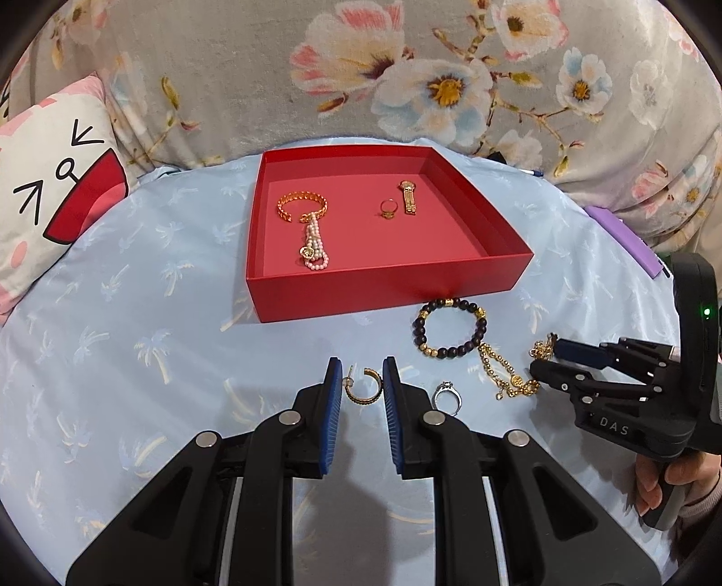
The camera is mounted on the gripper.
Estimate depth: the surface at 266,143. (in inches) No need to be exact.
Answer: about 17 in
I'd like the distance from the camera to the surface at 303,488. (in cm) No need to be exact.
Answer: about 12 cm
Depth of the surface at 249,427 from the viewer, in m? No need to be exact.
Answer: about 0.14 m
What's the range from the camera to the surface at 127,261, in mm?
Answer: about 239 mm
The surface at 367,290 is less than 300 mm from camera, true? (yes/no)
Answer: yes
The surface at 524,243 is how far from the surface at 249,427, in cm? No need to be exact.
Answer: about 27 cm
